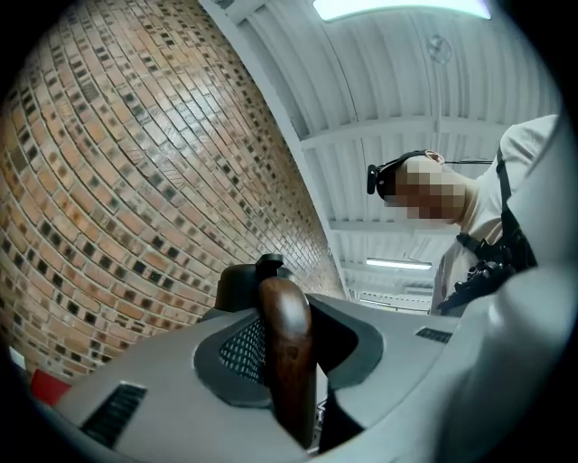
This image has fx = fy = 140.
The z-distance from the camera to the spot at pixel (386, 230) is 194.7cm.
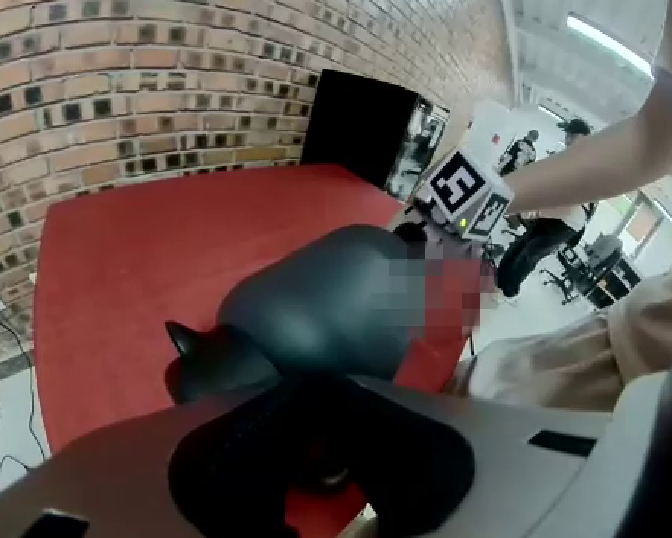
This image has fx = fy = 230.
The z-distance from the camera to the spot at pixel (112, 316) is 18.3cm.
